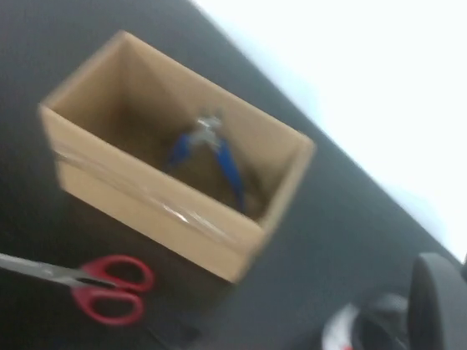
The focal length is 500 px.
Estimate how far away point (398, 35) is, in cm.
46.0
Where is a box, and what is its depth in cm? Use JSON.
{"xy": [114, 120], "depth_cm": 50.0}
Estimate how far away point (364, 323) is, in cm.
43.0
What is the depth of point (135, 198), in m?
0.418
